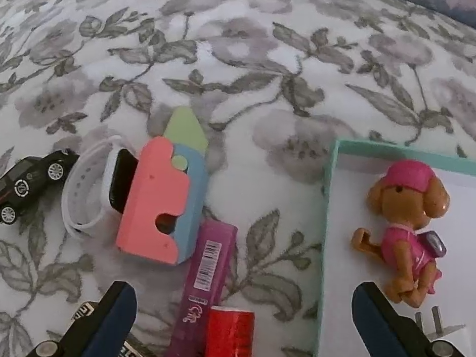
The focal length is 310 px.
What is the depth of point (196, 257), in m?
0.16
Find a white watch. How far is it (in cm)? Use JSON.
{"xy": [87, 209], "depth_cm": 18.1}
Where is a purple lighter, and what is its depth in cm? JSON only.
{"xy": [216, 237], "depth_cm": 16.4}
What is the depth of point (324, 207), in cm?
18.0
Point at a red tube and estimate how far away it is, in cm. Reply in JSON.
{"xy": [230, 328], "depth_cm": 13.4}
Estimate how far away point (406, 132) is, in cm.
20.1
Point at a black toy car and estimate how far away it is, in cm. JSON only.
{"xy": [14, 193], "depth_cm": 15.3}
